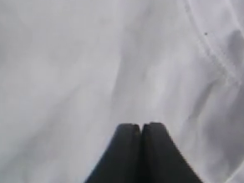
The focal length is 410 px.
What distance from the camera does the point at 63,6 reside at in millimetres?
221

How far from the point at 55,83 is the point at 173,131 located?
7.0 cm

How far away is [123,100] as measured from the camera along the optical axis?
22.5 cm

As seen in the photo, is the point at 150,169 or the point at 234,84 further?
the point at 234,84

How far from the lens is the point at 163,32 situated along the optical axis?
21.6 centimetres

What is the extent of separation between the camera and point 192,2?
21.0 centimetres

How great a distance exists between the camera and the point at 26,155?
0.775 feet

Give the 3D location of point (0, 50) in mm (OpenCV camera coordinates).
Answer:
(-67, -23, 231)

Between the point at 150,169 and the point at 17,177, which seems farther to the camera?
the point at 17,177

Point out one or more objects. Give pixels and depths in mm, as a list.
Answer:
- cloth (81, 23): 223 mm

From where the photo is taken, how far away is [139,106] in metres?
0.222

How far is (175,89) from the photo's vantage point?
0.711ft

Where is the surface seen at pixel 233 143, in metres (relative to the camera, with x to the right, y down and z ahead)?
(0.056, 0.026, 0.210)

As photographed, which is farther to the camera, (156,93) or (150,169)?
(156,93)

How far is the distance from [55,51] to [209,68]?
8.4 centimetres

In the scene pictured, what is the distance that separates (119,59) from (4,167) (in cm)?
8.6

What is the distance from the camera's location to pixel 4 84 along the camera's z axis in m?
0.233

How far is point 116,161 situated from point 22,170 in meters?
0.153
